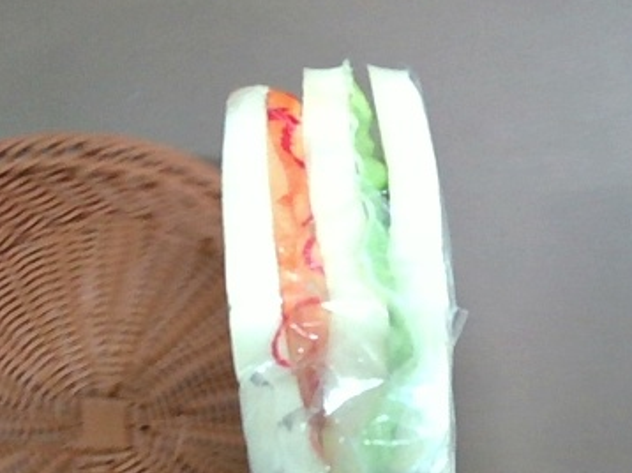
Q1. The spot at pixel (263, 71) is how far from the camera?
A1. roughly 0.373 meters

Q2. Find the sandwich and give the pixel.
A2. (336, 375)

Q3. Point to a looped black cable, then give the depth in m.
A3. no looped black cable in view

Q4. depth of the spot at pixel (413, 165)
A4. roughly 0.130 meters

